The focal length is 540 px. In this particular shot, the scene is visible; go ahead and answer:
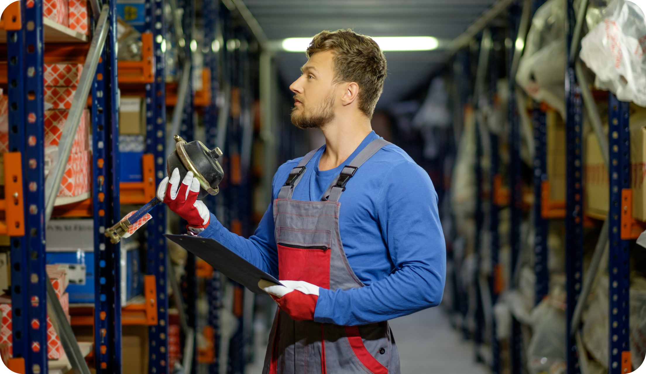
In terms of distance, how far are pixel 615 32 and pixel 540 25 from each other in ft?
4.12

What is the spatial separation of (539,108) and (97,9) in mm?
2988

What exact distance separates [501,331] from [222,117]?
3.11m

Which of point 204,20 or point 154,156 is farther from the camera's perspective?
point 204,20

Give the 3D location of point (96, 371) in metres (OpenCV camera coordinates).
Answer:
(-0.91, 0.74, 2.16)

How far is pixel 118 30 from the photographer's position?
9.32 ft

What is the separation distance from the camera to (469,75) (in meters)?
6.35

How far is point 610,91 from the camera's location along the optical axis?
8.14ft

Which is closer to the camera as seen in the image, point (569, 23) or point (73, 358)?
point (73, 358)

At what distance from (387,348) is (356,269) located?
0.30 metres

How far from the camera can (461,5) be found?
16.0ft

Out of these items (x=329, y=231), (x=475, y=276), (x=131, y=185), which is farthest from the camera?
(x=475, y=276)

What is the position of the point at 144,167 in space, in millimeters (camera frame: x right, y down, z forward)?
(-934, -102, 2809)

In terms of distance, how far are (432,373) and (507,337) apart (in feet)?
2.59

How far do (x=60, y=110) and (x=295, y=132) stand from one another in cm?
957

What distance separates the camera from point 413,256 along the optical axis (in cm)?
163

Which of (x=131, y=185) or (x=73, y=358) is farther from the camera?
(x=131, y=185)

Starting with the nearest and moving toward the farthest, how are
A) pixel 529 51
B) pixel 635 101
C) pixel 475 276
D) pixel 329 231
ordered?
pixel 329 231 < pixel 635 101 < pixel 529 51 < pixel 475 276

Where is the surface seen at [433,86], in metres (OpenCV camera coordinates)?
(1.69, -1.53, 8.19)

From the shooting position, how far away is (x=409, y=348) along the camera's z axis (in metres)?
5.88

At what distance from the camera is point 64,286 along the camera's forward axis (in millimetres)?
2230

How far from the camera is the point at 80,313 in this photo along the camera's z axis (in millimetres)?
2705

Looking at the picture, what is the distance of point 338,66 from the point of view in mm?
1855
